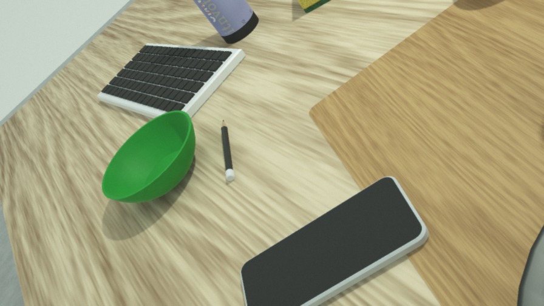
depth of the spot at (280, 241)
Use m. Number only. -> 0.414
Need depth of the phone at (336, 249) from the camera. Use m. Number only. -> 0.377
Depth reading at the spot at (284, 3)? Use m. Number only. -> 0.737
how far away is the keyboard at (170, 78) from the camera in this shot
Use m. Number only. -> 0.743
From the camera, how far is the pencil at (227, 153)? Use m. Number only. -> 0.546
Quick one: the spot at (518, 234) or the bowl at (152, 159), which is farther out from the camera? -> bowl at (152, 159)
